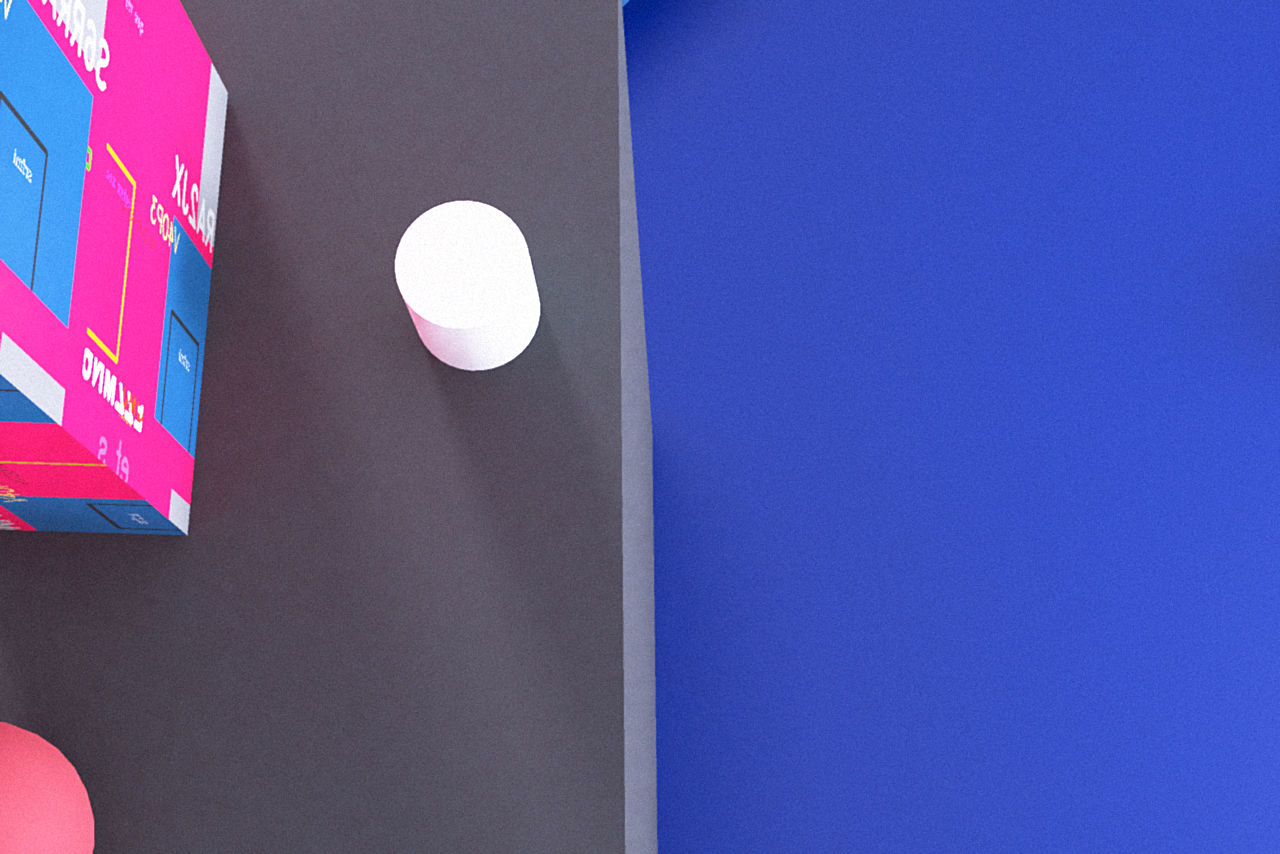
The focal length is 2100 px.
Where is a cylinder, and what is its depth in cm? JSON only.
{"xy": [468, 284], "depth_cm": 36.9}
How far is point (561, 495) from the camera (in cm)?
38.7
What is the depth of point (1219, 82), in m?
0.822
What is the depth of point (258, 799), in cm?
37.4
